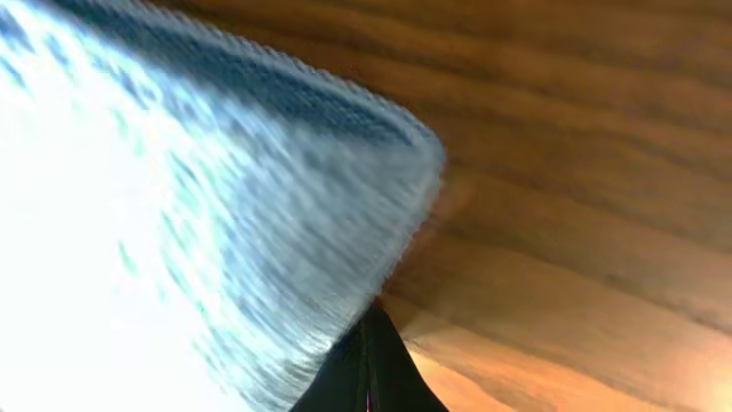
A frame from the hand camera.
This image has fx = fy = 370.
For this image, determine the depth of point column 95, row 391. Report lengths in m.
0.140 m
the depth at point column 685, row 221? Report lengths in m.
0.066 m
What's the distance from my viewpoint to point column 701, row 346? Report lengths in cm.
7.7 cm
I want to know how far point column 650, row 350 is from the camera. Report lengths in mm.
80 mm
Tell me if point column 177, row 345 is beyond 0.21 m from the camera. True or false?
false
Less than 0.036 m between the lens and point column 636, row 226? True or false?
false
